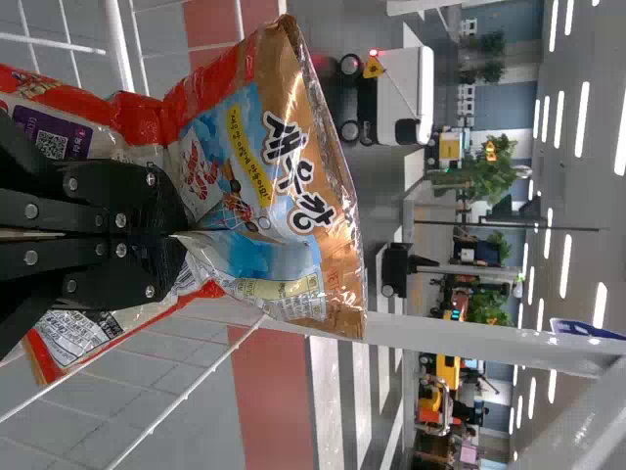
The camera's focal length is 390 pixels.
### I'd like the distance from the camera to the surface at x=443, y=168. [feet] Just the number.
25.0

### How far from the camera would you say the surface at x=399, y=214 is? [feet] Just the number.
18.7

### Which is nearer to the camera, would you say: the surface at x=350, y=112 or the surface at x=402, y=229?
surface at x=350, y=112

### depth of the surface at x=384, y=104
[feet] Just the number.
10.0

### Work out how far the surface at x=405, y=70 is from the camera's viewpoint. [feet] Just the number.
9.7

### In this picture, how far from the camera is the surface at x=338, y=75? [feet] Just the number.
10.8

